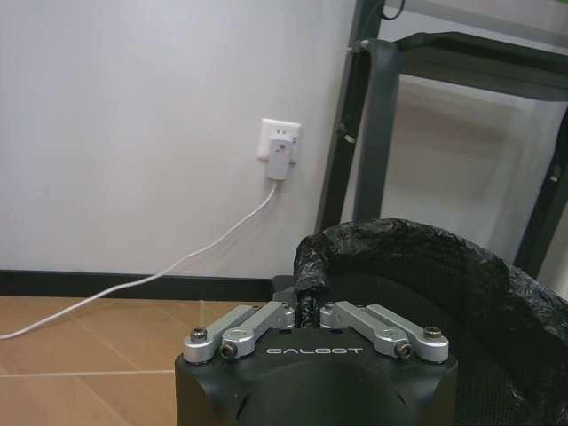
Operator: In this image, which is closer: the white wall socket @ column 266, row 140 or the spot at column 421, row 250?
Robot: the spot at column 421, row 250
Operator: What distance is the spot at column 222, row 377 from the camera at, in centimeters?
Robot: about 12.7cm
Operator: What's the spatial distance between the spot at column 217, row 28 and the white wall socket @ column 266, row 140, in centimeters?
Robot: about 23.0cm
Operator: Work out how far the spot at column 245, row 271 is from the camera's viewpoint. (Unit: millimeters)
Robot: about 845mm
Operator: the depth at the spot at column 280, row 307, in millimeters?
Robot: about 180mm
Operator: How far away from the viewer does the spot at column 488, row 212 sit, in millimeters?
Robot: about 927mm
